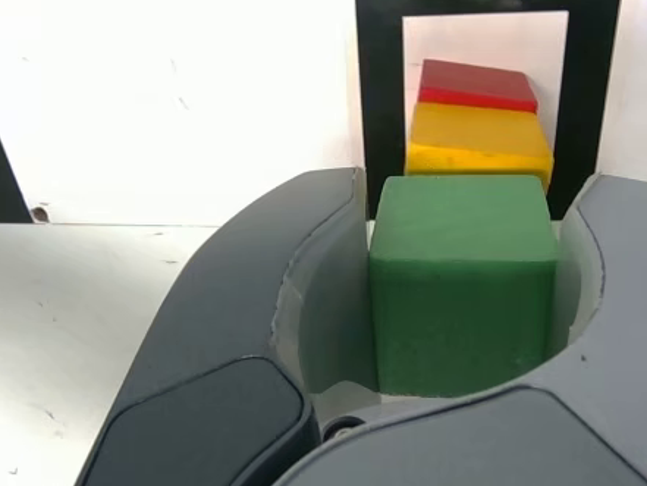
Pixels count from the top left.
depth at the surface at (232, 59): 235 millimeters
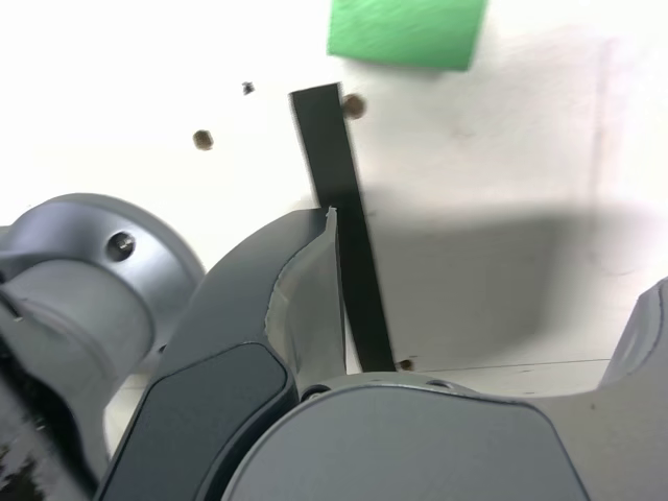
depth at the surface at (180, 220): 190 millimeters
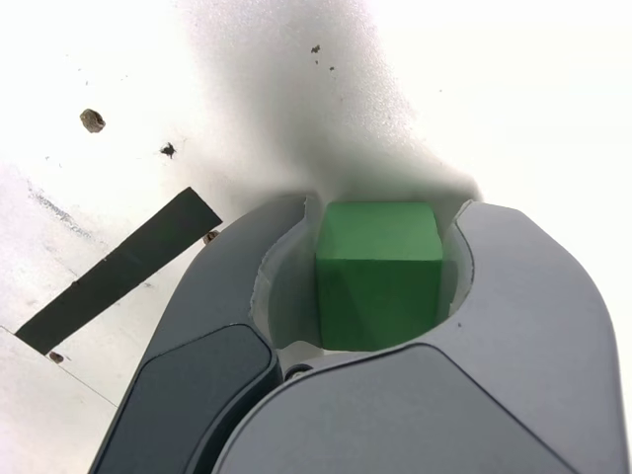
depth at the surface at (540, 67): 121 millimeters
